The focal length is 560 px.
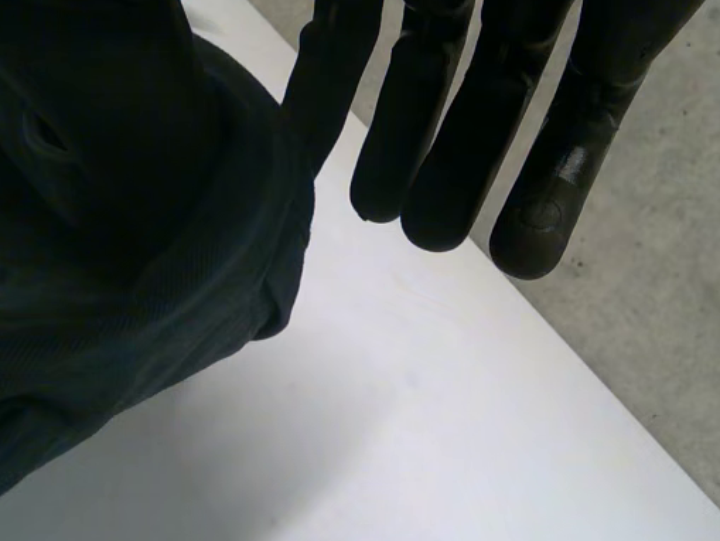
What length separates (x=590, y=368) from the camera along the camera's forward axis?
67.9 centimetres

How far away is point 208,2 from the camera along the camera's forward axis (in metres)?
0.715

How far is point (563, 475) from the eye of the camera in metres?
0.445

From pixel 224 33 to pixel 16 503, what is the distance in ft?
1.953

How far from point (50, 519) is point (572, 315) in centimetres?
61.1

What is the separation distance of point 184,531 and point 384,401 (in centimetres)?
16.5

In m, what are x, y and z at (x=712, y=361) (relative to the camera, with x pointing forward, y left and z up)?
(0.614, -0.389, -0.101)

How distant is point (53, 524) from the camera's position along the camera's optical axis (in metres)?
0.196

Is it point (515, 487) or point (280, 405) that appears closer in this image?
point (280, 405)

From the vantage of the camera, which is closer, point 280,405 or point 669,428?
point 280,405

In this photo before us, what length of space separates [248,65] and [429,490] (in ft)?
1.637

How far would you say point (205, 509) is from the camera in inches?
9.32

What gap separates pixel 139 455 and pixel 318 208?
29.4 centimetres

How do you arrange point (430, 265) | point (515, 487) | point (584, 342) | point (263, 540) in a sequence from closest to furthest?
point (263, 540) < point (515, 487) < point (430, 265) < point (584, 342)

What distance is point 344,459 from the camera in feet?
1.004

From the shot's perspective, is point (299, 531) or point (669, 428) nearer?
point (299, 531)

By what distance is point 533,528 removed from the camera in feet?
1.213

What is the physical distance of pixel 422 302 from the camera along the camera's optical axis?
1.634 feet

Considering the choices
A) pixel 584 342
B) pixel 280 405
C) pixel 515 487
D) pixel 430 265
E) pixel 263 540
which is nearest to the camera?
pixel 263 540

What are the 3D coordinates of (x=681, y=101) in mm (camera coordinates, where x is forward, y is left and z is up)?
(593, -345, 182)

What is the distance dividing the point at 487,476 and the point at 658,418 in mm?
378

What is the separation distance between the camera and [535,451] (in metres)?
0.443

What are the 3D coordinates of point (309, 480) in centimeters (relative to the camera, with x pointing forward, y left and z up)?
(28.1, 2.6, -10.5)
